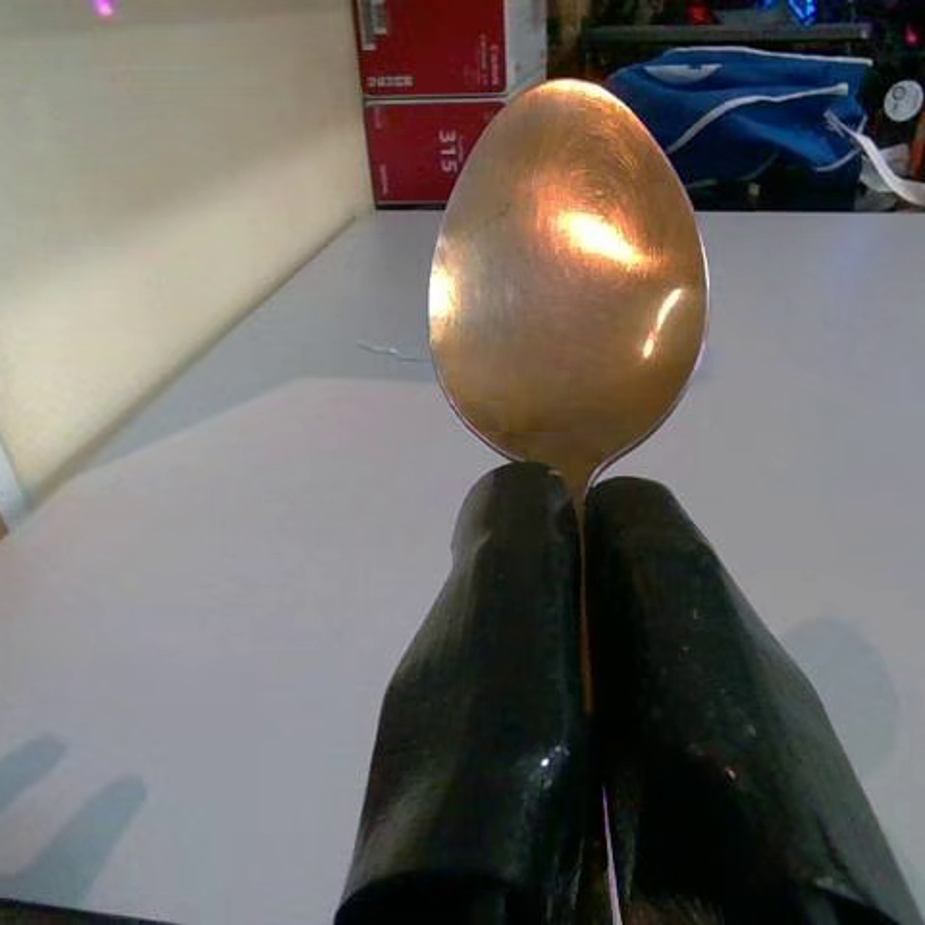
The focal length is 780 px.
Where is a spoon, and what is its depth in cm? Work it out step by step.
Location: (567, 268)
Endpoints: (493, 448), (645, 128)
Span in the image = √((645 - 493)² + (448 - 128)²) = 354 px
Real span ≈ 5.5 cm
Distance from the camera = focal length · real span / span in the image = 780 · 5.5 / 354 = 12.1 cm
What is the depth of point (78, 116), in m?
0.394
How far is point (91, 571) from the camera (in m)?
0.305
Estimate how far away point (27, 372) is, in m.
0.366
